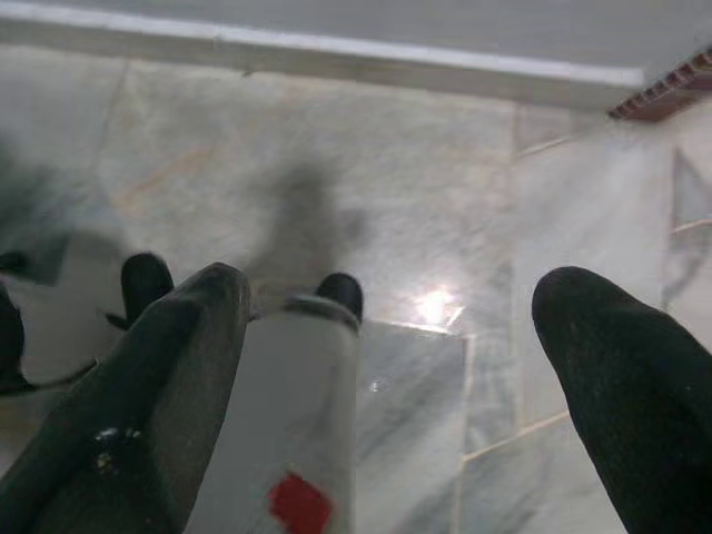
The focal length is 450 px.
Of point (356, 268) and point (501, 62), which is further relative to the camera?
point (356, 268)

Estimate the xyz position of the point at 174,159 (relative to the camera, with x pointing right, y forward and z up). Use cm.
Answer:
(-25.9, 62.8, 14.3)

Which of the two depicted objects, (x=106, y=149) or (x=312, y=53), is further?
(x=106, y=149)

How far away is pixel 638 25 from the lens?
413 mm

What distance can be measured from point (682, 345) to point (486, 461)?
2.057ft

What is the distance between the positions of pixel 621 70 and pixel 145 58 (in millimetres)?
611

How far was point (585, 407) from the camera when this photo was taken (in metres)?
0.082

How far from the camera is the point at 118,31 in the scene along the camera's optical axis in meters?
0.557

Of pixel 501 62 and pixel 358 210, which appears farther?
pixel 358 210

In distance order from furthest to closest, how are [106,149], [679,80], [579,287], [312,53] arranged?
[106,149] → [312,53] → [679,80] → [579,287]

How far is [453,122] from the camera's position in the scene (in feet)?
1.975

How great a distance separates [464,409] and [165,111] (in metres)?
0.590

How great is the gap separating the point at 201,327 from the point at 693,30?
1.722 feet

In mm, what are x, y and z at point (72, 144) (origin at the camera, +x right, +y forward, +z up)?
(-409, 637, 168)

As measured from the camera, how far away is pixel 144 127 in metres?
0.629

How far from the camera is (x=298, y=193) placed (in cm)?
62.0

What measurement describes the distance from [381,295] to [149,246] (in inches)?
13.26

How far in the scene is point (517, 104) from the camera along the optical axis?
595 millimetres

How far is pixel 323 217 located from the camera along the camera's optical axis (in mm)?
620

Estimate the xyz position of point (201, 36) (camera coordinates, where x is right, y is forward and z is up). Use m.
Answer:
(-0.189, 0.539, 0.273)

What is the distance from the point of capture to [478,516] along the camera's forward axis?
2.044 feet

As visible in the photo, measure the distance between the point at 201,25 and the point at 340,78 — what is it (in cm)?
18.2

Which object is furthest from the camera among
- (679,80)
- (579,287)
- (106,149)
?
(106,149)
